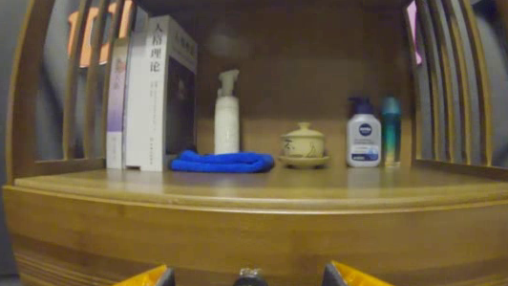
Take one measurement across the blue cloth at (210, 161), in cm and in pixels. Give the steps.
Real size ~ 14.7 cm
Edge pixels: (172, 160), (273, 163)
Size in pixels = sqrt((273 - 172)**2 + (163 - 160)**2) = 101 px
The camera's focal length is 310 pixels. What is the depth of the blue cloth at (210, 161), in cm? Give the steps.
Distance from the camera = focal length * real size / size in pixels = 310 * 14.7 / 101 = 45.1 cm
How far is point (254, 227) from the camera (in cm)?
21.3
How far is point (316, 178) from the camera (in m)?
0.36
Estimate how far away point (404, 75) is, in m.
0.54
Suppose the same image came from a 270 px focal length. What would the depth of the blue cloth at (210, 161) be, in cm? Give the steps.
Distance from the camera = focal length * real size / size in pixels = 270 * 14.7 / 101 = 39.3 cm
